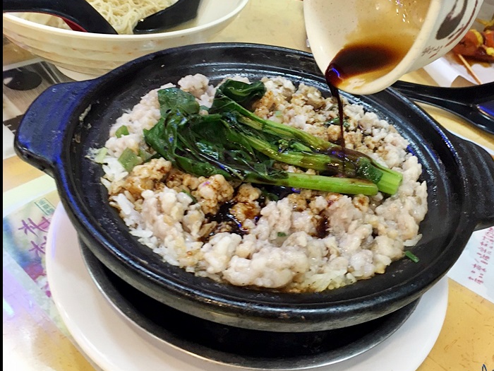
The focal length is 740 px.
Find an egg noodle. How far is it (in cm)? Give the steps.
Pixel: (111, 3)
Endpoints: (22, 15), (172, 1)
Size in the image = √((172 - 22)² + (15 - 1)²) = 151 px
Real size ≈ 11.0 cm
Distance from the camera = focal length × real size / size in the image = 740 × 11.0 / 151 = 53.9 cm
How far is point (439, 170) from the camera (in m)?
0.408
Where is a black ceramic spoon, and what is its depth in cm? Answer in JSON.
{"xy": [491, 105], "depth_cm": 54.8}
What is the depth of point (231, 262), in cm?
33.4
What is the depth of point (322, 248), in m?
0.358
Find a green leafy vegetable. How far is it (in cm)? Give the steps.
Pixel: (257, 145)
Endpoints: (161, 118), (399, 184)
Size in the image = √((399 - 161)² + (184 - 118)²) = 247 px
Real size ≈ 13.1 cm
Distance from the camera = focal length × real size / size in the image = 740 × 13.1 / 247 = 39.2 cm
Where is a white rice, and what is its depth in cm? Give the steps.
Pixel: (265, 221)
Endpoints: (104, 184), (423, 213)
Size in the image = √((423 - 104)² + (213 - 184)²) = 320 px
Real size ≈ 15.9 cm
Distance from the camera = focal length × real size / size in the image = 740 × 15.9 / 320 = 36.8 cm
